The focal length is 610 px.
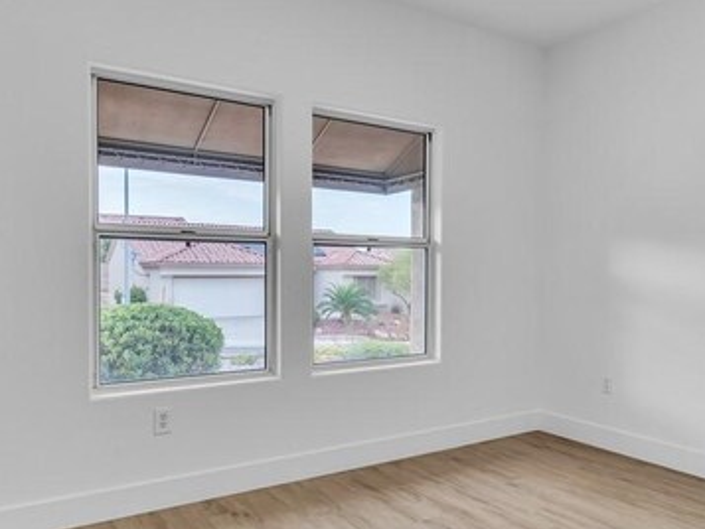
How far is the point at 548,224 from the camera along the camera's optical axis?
176 inches

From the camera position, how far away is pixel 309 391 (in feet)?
11.7

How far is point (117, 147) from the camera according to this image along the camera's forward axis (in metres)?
3.23

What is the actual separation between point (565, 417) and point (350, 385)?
169cm

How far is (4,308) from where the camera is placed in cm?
287

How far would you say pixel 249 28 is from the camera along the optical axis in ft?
11.2

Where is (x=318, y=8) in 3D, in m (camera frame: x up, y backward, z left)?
(1.49, -3.59, 0.18)

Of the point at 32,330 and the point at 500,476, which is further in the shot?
the point at 500,476

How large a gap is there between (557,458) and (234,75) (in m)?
2.99

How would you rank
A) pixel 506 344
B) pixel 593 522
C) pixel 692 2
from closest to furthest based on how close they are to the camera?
pixel 593 522 < pixel 692 2 < pixel 506 344

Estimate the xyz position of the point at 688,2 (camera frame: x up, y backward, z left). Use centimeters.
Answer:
(159, -348, -204)

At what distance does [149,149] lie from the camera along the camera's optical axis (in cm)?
331

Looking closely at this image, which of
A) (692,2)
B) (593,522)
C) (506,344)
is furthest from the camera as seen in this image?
(506,344)

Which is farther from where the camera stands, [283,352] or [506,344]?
[506,344]

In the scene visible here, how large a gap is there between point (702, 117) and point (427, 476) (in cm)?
267

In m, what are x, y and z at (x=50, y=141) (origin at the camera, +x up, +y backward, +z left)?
(0.56, -2.96, 1.35)

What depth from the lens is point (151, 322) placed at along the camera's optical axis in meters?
3.29

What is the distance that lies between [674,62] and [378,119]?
6.15 feet

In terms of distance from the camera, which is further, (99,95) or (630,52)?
(630,52)

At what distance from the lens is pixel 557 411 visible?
4354 mm

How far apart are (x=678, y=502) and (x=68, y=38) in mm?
3756

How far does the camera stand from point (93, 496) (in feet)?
9.90

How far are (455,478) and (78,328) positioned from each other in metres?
2.12
